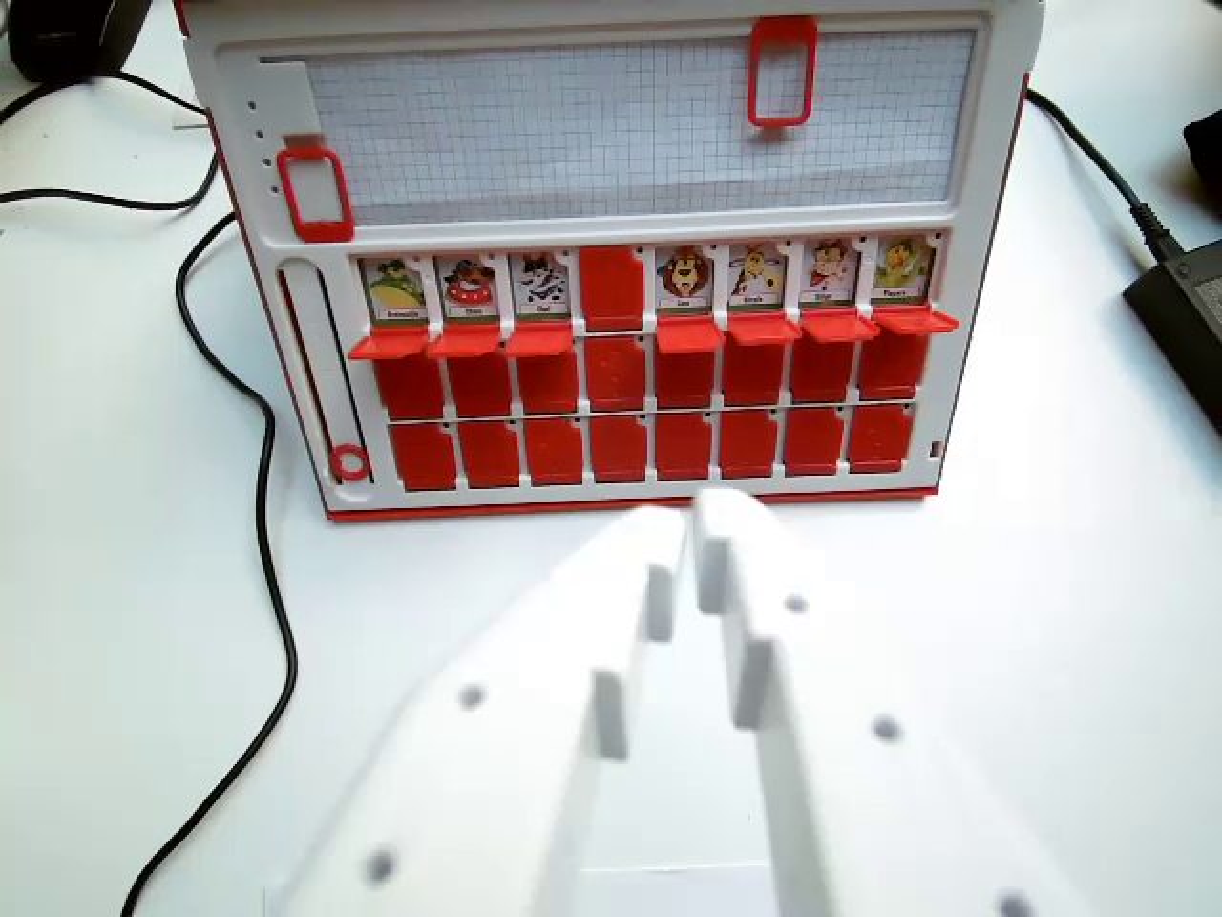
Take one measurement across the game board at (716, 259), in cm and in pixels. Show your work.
Real size ≈ 29.9 cm
Edges: (252, 259), (986, 259)
Size in the image = 986 - 252 = 734 px
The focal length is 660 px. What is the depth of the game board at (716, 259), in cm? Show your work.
Depth = focal length * real size / size in the image = 660 * 29.9 / 734 = 26.9 cm
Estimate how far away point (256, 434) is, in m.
0.347
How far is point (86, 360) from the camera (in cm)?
36.2
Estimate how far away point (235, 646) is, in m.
0.308
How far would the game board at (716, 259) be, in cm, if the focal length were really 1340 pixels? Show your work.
Depth = focal length * real size / size in the image = 1340 * 29.9 / 734 = 54.6 cm
